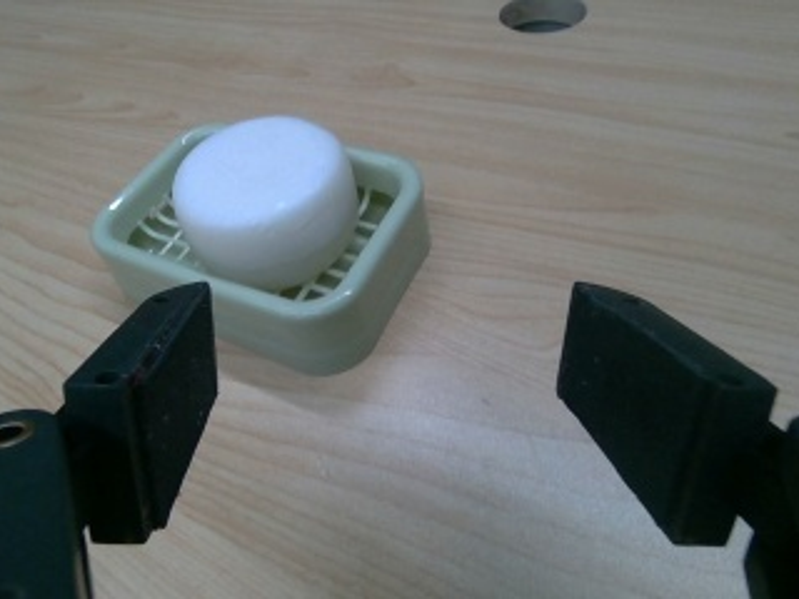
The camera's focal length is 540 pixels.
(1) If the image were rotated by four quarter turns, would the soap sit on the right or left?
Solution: left
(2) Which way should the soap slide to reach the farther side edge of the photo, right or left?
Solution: right
